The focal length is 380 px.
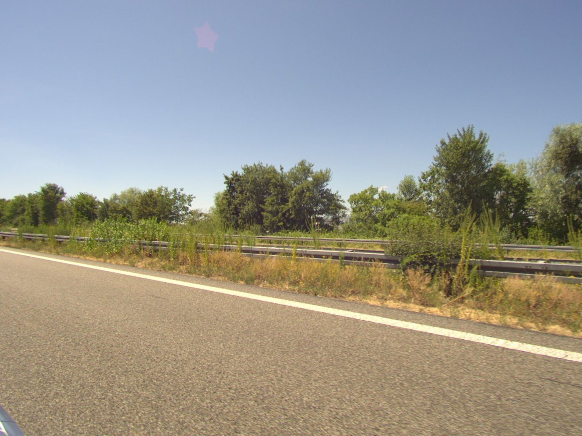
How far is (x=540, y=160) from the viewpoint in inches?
1116

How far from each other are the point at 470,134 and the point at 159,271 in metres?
23.5

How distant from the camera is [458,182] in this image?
27869mm

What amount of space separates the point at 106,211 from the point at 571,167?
67.8m

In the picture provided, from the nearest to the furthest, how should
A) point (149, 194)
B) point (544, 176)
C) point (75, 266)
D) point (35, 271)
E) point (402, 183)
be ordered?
point (35, 271) → point (75, 266) → point (544, 176) → point (402, 183) → point (149, 194)

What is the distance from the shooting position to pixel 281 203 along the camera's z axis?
135 ft

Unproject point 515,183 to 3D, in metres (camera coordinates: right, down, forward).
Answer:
(15.46, -2.31, 26.15)

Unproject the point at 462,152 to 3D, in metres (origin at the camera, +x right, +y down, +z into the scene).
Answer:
(12.14, -4.49, 26.79)

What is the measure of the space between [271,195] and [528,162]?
24.4 metres

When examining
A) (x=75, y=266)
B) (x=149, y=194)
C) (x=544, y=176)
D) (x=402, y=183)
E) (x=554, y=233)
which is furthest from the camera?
(x=149, y=194)

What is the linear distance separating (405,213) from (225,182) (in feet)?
76.6

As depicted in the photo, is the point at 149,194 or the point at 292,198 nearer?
the point at 292,198

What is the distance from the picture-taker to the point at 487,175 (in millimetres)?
26995

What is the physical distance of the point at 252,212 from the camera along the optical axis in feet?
141

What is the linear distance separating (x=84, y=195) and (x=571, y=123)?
3208 inches

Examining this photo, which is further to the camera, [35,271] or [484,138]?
[484,138]

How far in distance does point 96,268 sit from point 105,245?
5321 mm

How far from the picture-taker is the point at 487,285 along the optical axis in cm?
668

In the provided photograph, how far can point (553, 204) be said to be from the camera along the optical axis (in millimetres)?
24129

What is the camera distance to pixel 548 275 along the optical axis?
6.01 metres

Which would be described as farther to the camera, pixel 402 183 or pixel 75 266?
pixel 402 183

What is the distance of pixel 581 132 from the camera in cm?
2568

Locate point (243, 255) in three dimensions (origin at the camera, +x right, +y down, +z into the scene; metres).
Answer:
(-1.38, 1.06, 10.95)
